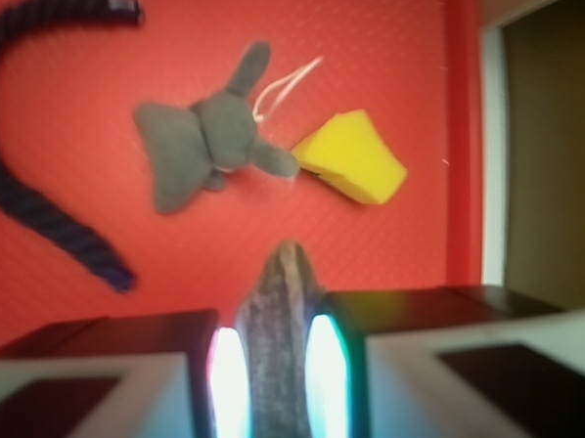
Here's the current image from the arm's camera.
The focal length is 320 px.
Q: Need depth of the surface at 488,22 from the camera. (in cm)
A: 20.0 centimeters
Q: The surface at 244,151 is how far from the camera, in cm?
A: 15.0 centimeters
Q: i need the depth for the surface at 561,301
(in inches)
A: 8.3 inches
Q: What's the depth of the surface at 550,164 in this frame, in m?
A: 0.212 meters
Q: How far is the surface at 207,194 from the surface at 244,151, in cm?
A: 4.5 centimeters
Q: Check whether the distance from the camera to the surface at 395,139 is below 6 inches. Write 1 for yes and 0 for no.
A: 0
